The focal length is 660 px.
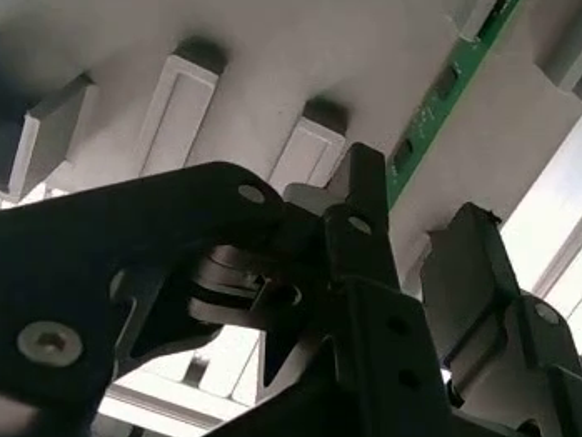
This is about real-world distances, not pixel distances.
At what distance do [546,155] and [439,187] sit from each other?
41mm

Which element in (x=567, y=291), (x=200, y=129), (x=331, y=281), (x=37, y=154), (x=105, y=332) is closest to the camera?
(x=105, y=332)

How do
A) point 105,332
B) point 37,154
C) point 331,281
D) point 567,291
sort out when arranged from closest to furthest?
point 105,332, point 331,281, point 37,154, point 567,291

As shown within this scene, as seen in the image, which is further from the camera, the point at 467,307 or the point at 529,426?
the point at 467,307

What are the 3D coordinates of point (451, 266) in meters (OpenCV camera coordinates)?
(0.036, 0.011, 0.145)

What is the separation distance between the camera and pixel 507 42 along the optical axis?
21.7 centimetres

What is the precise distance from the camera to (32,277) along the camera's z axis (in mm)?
81

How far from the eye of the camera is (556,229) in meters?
0.255

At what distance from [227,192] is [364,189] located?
1.33 inches

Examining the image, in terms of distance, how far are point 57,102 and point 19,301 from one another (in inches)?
6.27

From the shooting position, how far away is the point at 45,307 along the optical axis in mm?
78

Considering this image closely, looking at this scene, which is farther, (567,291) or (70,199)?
(567,291)

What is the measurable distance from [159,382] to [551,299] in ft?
0.601

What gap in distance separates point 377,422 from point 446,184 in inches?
7.16

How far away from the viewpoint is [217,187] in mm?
113

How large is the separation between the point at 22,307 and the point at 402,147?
172mm

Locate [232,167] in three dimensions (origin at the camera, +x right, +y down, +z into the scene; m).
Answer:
(-0.010, -0.009, 0.120)

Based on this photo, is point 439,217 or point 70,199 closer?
point 70,199

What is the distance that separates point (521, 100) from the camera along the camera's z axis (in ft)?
0.744

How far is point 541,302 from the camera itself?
4.85 inches

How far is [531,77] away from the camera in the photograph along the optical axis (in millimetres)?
222

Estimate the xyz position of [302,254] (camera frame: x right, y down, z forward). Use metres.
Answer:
(0.002, 0.006, 0.114)

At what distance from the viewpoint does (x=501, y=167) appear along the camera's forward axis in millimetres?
239
